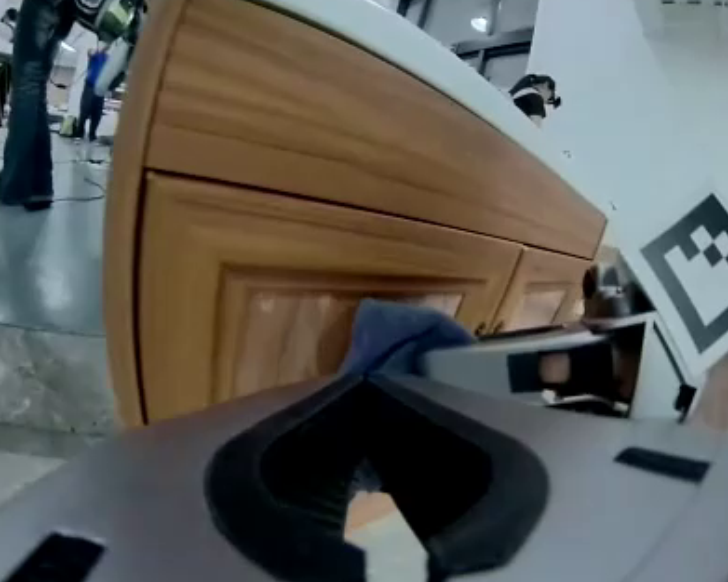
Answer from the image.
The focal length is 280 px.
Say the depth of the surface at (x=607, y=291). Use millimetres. ~132 millimetres.
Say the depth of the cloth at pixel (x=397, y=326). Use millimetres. ~162 millimetres.
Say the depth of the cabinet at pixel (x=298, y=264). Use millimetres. ~132 millimetres.
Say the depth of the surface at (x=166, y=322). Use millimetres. ~111 millimetres.
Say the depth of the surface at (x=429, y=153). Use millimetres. ~138 millimetres.
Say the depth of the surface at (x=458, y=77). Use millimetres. ~125 millimetres.
